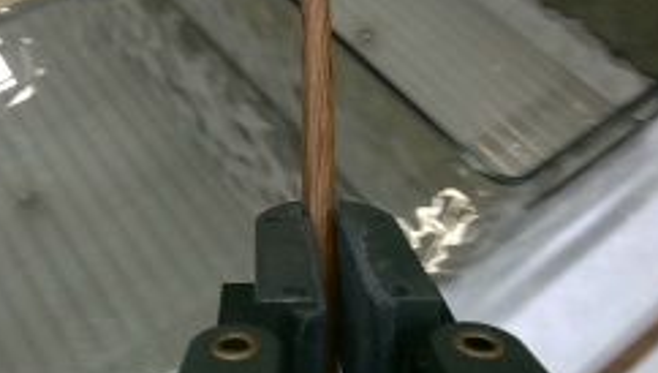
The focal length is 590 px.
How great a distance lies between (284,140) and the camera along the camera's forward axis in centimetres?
19.3

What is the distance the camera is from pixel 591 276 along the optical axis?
0.255m

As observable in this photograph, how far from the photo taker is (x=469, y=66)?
12.53 inches

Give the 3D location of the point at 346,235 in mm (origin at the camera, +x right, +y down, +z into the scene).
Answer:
(3, 8, 95)

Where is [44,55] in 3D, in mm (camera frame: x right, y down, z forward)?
(-145, -66, 290)

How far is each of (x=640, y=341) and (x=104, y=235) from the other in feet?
0.715

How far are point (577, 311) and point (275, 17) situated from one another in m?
0.167

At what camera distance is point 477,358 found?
0.223ft

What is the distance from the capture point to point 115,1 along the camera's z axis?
264mm

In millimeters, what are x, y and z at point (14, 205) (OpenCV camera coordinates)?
(-134, 8, 240)

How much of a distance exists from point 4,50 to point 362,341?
0.285 meters

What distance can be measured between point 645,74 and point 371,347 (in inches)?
10.58

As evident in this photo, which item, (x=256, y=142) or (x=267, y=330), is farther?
(x=256, y=142)

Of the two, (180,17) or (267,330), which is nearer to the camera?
(267,330)

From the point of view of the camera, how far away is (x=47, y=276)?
22.3cm

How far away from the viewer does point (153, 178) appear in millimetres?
255

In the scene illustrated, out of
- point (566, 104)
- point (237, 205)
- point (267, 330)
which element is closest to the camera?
point (267, 330)

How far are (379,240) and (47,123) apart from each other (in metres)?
0.225

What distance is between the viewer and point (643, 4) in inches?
10.99

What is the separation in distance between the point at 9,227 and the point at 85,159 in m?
0.044

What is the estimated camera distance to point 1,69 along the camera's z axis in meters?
0.282

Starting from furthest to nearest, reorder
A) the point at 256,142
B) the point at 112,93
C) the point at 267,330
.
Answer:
the point at 112,93 → the point at 256,142 → the point at 267,330

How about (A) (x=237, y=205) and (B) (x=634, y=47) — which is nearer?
(A) (x=237, y=205)
